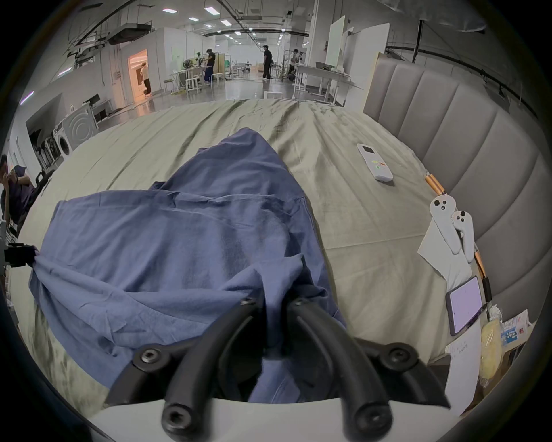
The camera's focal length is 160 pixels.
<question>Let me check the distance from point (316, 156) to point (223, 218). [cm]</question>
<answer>About 22.1 centimetres.</answer>
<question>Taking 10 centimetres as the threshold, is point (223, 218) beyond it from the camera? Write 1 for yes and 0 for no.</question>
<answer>1</answer>
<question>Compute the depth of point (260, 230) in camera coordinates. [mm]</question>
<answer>Point (260, 230) sits about 180 millimetres away.</answer>
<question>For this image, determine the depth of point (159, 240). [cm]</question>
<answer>Estimated at 16.4 centimetres.</answer>
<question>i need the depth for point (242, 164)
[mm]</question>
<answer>Estimated at 249 millimetres.</answer>
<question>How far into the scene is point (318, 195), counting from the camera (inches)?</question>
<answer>I'd say 9.3 inches.</answer>
